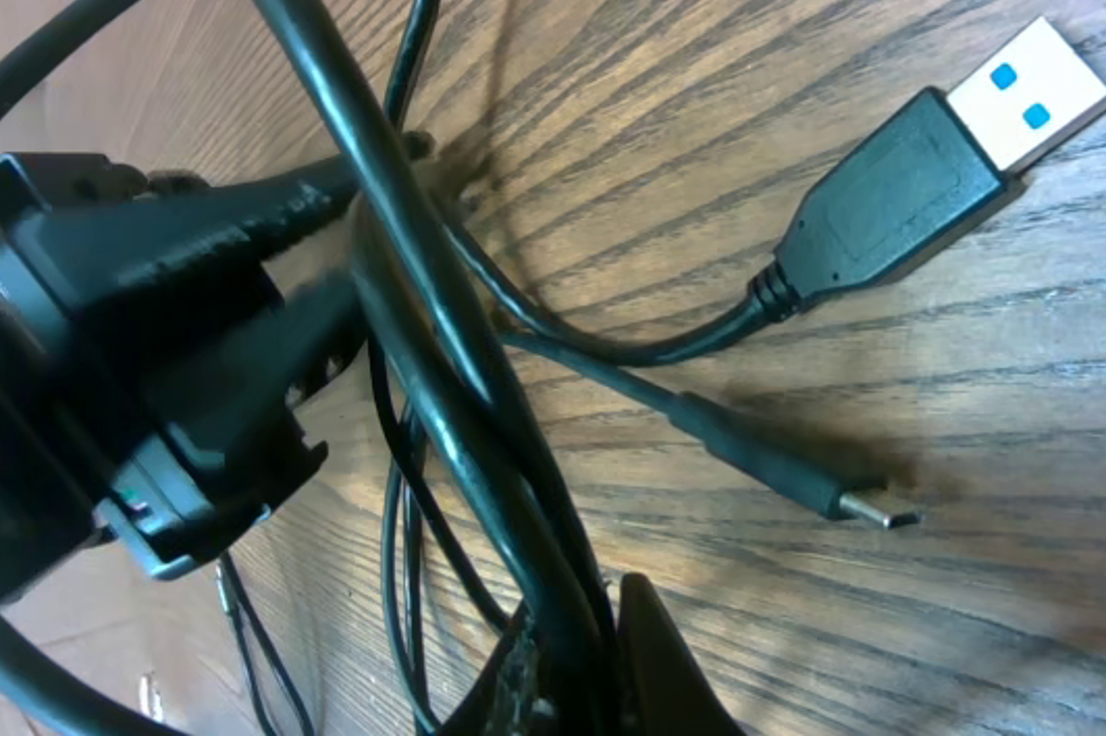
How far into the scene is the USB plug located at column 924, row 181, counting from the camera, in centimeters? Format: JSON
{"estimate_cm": 8.2}

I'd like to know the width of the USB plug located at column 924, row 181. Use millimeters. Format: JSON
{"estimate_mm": 17}

